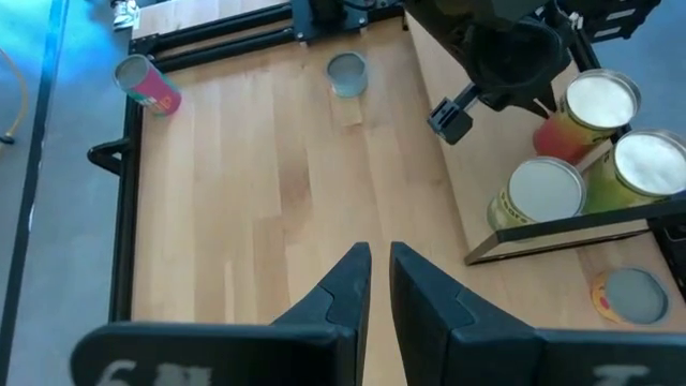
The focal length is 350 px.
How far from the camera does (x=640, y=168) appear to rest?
31.9 centimetres

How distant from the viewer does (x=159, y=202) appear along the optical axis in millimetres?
549

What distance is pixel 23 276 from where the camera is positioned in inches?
58.60

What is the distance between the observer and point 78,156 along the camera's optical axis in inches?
64.70

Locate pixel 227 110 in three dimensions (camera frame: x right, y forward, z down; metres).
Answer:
(-0.200, 0.585, -0.144)

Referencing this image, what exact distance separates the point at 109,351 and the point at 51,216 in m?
2.02

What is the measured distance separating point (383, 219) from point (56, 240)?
169.2 centimetres

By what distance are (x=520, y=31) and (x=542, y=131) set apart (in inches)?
6.89

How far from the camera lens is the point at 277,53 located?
1.994 ft

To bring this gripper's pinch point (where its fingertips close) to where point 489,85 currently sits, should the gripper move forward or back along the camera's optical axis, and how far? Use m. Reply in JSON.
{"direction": "forward", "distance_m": 0.198}

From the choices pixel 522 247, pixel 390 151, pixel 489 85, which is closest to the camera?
pixel 489 85

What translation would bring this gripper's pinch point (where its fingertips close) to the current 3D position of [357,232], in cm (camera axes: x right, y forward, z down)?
(0.6, 37.6, 3.1)

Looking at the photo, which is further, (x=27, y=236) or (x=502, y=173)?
(x=27, y=236)

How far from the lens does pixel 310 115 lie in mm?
557

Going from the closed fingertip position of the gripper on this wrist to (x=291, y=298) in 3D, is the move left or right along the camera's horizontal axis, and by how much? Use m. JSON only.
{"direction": "left", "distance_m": 0.085}

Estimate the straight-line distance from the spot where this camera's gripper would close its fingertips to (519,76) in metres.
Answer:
0.25

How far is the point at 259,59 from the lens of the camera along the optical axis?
0.61 meters

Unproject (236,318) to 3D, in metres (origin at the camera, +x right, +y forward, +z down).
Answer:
(-0.150, 0.474, 0.168)

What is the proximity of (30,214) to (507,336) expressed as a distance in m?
2.13

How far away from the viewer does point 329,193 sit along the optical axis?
51.1 centimetres

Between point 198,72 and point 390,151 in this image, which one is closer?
point 390,151

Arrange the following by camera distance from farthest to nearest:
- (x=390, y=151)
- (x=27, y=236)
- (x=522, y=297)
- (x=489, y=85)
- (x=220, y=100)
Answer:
(x=27, y=236)
(x=220, y=100)
(x=390, y=151)
(x=522, y=297)
(x=489, y=85)

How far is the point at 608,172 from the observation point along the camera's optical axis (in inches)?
13.15

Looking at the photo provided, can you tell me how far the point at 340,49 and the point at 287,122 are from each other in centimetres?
15.8

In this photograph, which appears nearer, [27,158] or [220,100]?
[220,100]

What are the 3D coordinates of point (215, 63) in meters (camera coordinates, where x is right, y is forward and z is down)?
(-0.234, 0.622, -0.239)

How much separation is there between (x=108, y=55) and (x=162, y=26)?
5.010 ft
